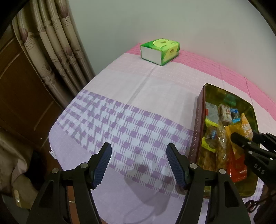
The estimated depth of the tablecloth at (120, 120) from the camera is 22.2 cm.
The green tissue box at (160, 50) sits 28.0 cm from the camera.
Of the pair point (106, 47) and point (206, 53), the one farther out is point (106, 47).
The distance of the tablecloth at (120, 120) from point (148, 95) is about 9.4 cm.
Point (120, 94) is more remote from the camera than point (127, 139) by 6.7 cm.
Of point (148, 95) and point (161, 149), the one sitting further away is point (148, 95).
The straight-line distance between point (127, 139) and the green tissue box at (160, 50) is 27.9 cm.
